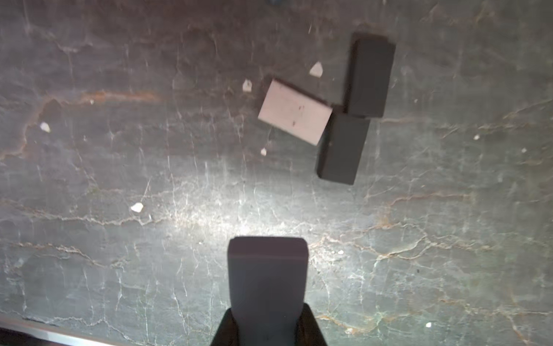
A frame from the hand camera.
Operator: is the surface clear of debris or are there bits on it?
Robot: It has a few small pale bits scattered across it.
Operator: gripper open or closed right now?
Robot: The fingers are partly open, with a dark block-like piece between them.
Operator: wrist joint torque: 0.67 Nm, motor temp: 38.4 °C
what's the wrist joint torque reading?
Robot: The wrist joint torque is 0.67 Nm.
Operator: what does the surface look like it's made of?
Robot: It looks like dark veined stone or marble, or a print of it.
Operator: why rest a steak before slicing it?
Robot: Resting helps the meat hold on to more of its juices when it's cut.
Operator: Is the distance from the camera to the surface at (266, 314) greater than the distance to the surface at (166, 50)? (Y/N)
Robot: N
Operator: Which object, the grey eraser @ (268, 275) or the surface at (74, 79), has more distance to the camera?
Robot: the surface at (74, 79)
